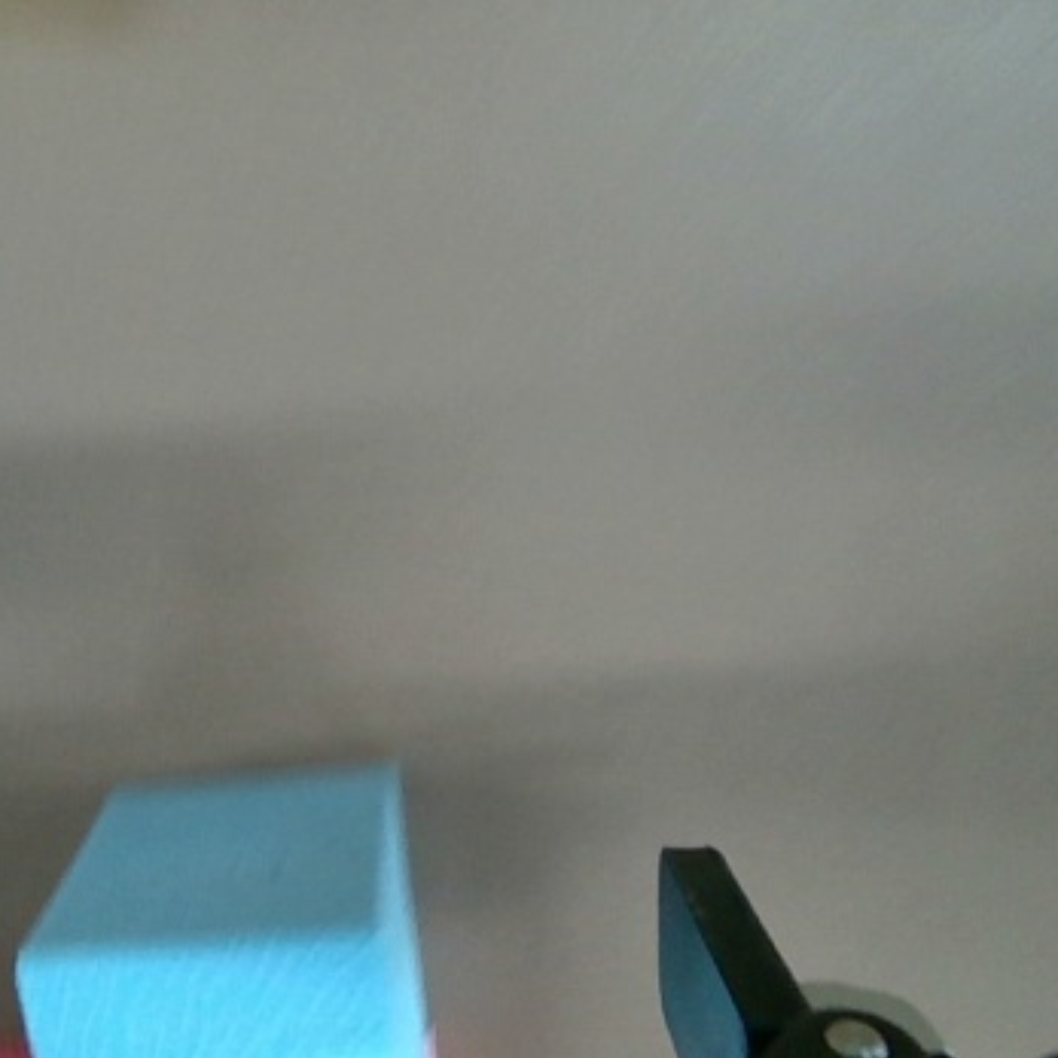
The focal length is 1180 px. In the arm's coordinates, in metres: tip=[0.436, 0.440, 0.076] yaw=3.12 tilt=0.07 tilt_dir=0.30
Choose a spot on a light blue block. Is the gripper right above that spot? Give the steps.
Light blue block: pixel (218, 965)
Spot straight below the gripper: (358, 685)
Error right in the image ≈ -0.017 m
Error up in the image ≈ -0.023 m
Image right, in the arm's axes = (cos(yaw), sin(yaw)) = (cos(3.12), sin(3.12)) = (-1.000, 0.022)
Image up, in the arm's axes = (-sin(yaw), cos(yaw)) = (-0.022, -1.000)
Move = error right * image right + error up * image up = -0.017 * (-1.000, 0.022) + (-0.023) * (-0.022, -1.000) = (0.018, 0.023) m
Goal = tip + move = (0.436, 0.440) + (0.018, 0.023) = (0.454, 0.463) m
Distance to move = sqrt(0.018^2 + 0.023^2) = 0.029 m
Lined up (within 0.02 m)? 0.029 >= 0.02, so no
